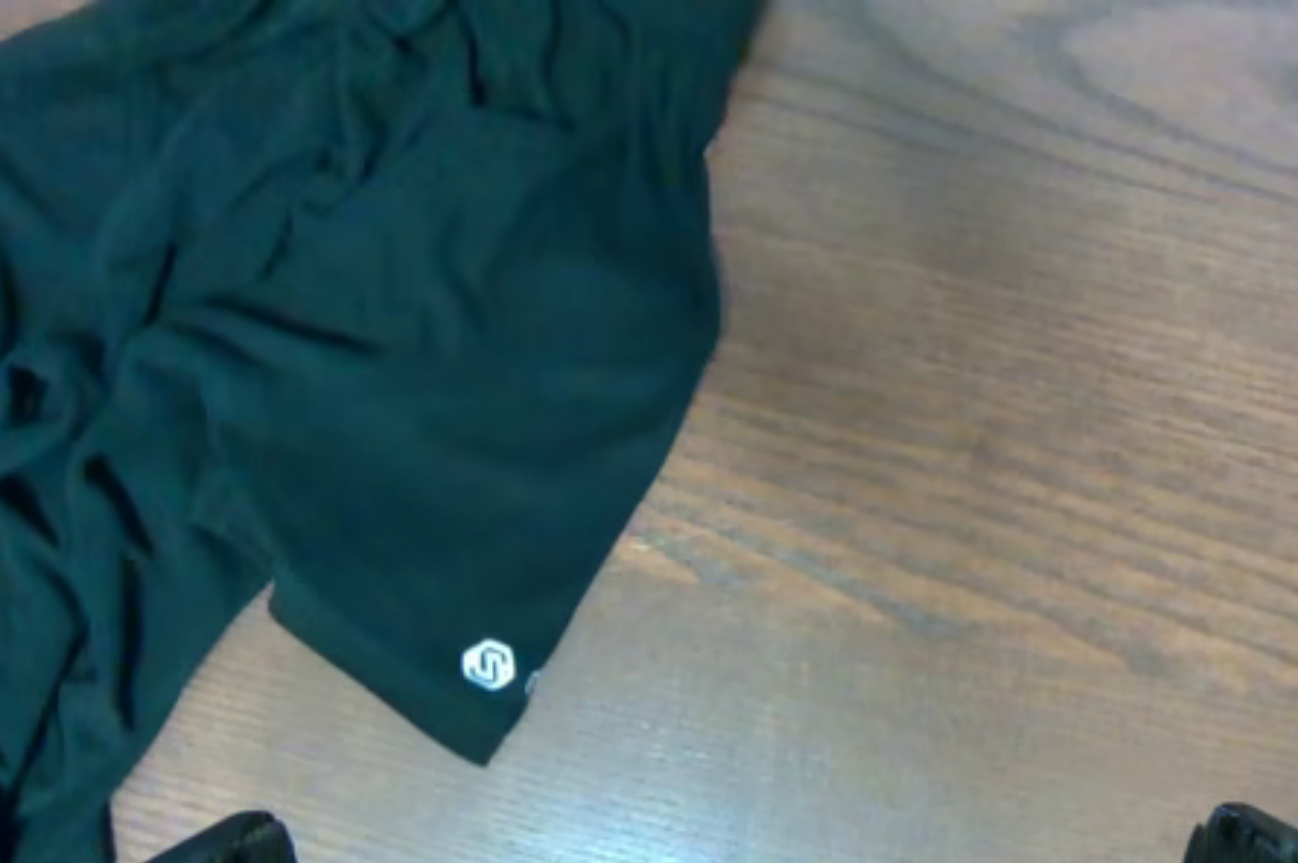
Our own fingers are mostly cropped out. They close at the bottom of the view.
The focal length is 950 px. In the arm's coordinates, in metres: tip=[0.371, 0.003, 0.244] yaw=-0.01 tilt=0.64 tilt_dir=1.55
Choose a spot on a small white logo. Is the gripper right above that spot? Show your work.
Small white logo: at (488, 660)
Spot straight below the gripper: (734, 748)
Offset right in the image ≈ -0.089 m
Offset up in the image ≈ 0.030 m
Image right, in the arm's axes = (cos(yaw), sin(yaw)) = (cos(-0.01), sin(-0.01)) = (1.000, -0.010)
Image up, in the arm's axes = (-sin(yaw), cos(yaw)) = (0.010, 1.000)
Move = offset right · image right + offset up · image up = -0.089 · (1.000, -0.010) + 0.030 · (0.010, 1.000) = (-0.089, 0.031) m
Target = tip + move = (0.371, 0.003) + (-0.089, 0.031) = (0.282, 0.034) m
Distance to move = √((-0.089)² + 0.031²) = 0.094 m
Lined up (within 0.02 m)? 0.094 ≥ 0.02, so no
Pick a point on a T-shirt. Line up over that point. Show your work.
T-shirt: at (261, 252)
Spot straight below the gripper: (734, 748)
Offset right in the image ≈ -0.187 m
Offset up in the image ≈ 0.186 m
Image right, in the arm's axes = (cos(yaw), sin(yaw)) = (cos(-0.01), sin(-0.01)) = (1.000, -0.010)
Image up, in the arm's axes = (-sin(yaw), cos(yaw)) = (0.010, 1.000)
Move = offset right · image right + offset up · image up = -0.187 · (1.000, -0.010) + 0.186 · (0.010, 1.000) = (-0.185, 0.188) m
Target = tip + move = (0.371, 0.003) + (-0.185, 0.188) = (0.186, 0.191) m
Distance to move = √((-0.185)² + 0.188²) = 0.264 m
Lined up to begin with (within 0.02 m)? 0.264 ≥ 0.02, so no
